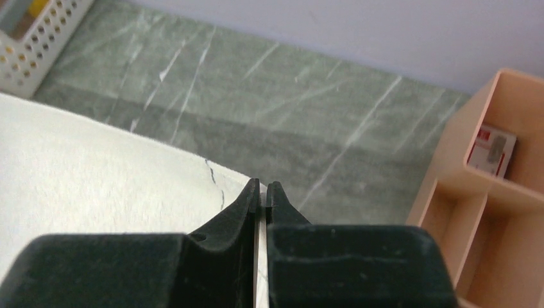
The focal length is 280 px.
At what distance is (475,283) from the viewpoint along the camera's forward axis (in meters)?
0.221

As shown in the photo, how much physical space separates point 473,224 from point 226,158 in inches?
9.09

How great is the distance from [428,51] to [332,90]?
0.327 ft

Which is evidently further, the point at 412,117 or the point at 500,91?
the point at 412,117

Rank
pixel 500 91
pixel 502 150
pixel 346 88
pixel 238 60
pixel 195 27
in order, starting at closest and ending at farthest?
1. pixel 500 91
2. pixel 502 150
3. pixel 346 88
4. pixel 238 60
5. pixel 195 27

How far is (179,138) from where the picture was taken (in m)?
0.325

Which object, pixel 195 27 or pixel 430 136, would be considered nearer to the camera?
pixel 430 136

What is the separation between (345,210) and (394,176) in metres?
0.059

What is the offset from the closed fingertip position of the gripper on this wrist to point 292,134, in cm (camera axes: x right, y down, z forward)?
(2.3, -3.9, 15.6)

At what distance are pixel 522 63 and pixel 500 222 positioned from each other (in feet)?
0.449

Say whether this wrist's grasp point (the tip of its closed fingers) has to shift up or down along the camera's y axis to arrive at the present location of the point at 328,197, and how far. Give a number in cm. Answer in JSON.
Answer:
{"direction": "down", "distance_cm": 2.7}

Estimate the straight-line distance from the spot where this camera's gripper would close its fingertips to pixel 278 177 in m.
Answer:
0.144

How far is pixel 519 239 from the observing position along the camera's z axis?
0.191 meters

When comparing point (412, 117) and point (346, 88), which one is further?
point (346, 88)

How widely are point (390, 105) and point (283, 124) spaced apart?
0.384 feet

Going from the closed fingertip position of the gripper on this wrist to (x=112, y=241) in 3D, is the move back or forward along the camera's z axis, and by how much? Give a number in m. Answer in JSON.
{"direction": "back", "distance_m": 0.116}

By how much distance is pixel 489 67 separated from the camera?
25.3 cm

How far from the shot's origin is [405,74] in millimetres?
303

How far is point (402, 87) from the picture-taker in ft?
0.990

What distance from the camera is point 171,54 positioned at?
366 mm

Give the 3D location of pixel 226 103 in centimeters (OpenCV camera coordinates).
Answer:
(-6.0, -5.8, 33.0)

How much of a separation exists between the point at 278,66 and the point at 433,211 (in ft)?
0.741

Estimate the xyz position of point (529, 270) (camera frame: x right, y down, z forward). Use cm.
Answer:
(15.8, 7.3, 17.2)

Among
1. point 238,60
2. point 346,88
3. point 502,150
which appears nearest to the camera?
point 502,150

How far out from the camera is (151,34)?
1.254 ft

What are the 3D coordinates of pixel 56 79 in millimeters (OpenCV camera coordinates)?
(-307, -102, 384)

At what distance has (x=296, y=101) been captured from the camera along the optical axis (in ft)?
1.039
